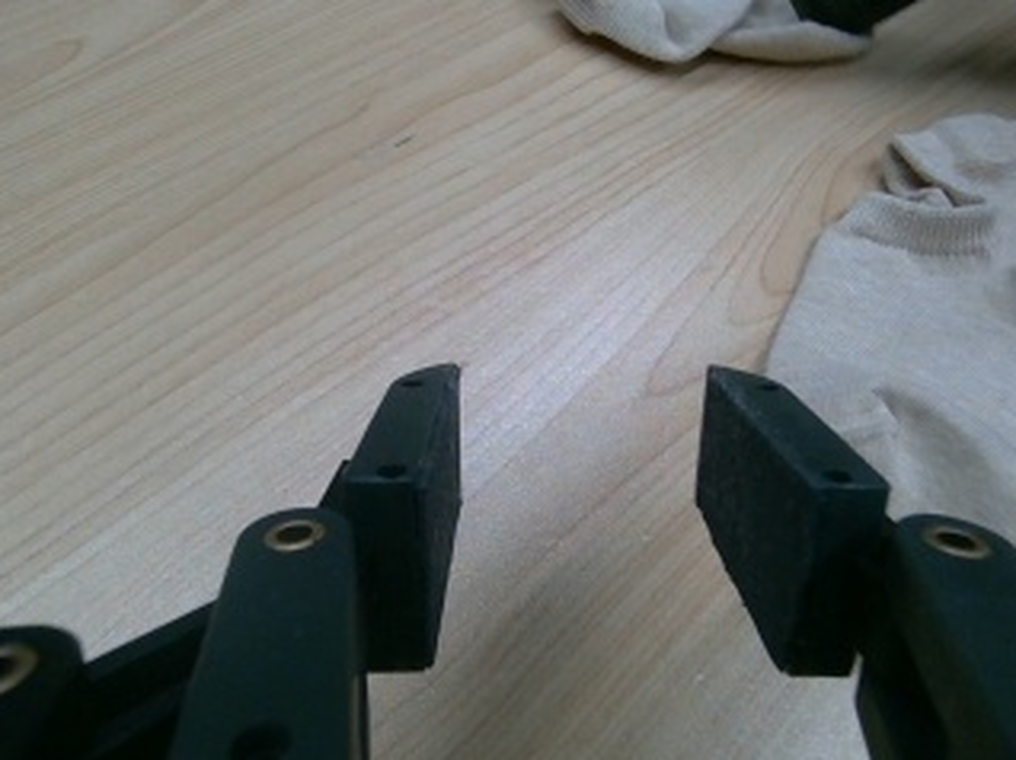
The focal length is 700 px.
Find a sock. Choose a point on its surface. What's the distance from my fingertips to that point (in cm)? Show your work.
Where the fingertips would meet: at (576, 396), depth ≈ 11.2 cm
Sock: at (653, 39), depth ≈ 22.7 cm
Ahead = object depth − fingertip depth = 22.7 − 11.2 = 11.5 cm
Right of the fingertips ≈ 3.6 cm
Down from the fingertips ≈ -11.5 cm
Distance = √(ahead² + right² + down²) = √(11.5² + 3.6² + (-11.5)²) = 16.7 cm
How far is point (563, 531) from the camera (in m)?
0.140
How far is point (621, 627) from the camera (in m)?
0.130
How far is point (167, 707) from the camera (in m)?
0.060
